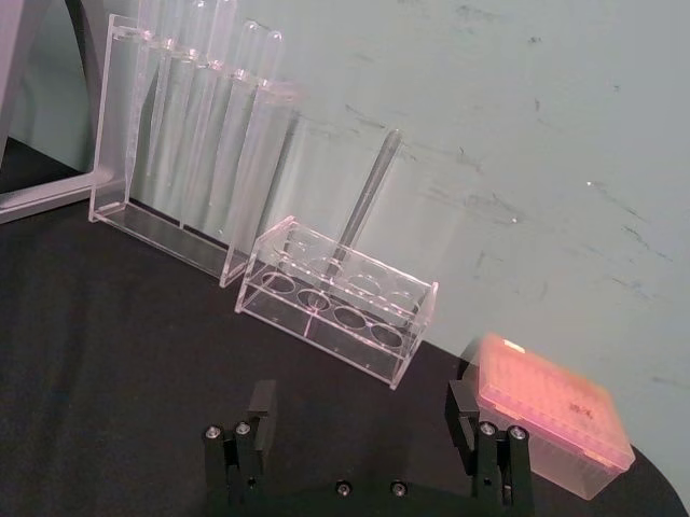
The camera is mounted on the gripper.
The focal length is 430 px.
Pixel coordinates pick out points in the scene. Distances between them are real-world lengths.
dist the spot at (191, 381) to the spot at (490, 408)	21.9 cm.
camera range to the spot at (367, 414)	31.9 cm.
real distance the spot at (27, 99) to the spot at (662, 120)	61.9 cm.
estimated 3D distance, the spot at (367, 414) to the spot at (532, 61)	29.5 cm.
